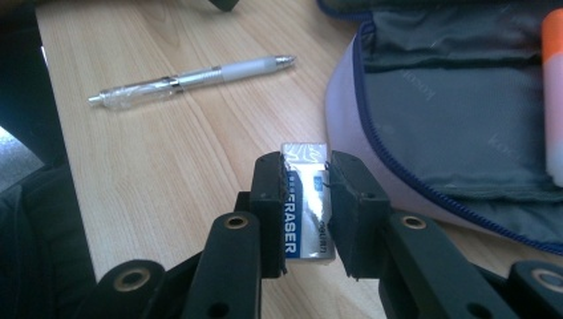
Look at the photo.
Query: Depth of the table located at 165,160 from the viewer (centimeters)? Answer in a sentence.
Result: The camera is separated from the table located at 165,160 by 17.7cm.
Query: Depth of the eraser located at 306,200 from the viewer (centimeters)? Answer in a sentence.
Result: The camera is separated from the eraser located at 306,200 by 9.6cm.
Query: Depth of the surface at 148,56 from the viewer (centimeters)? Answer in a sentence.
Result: The camera is separated from the surface at 148,56 by 22.7cm.
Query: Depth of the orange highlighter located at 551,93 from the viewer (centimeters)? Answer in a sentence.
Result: The camera is separated from the orange highlighter located at 551,93 by 15.6cm.
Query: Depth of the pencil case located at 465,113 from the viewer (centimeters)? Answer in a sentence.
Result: The camera is separated from the pencil case located at 465,113 by 17.1cm.
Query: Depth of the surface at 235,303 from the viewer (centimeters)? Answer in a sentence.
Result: The camera is separated from the surface at 235,303 by 4.9cm.
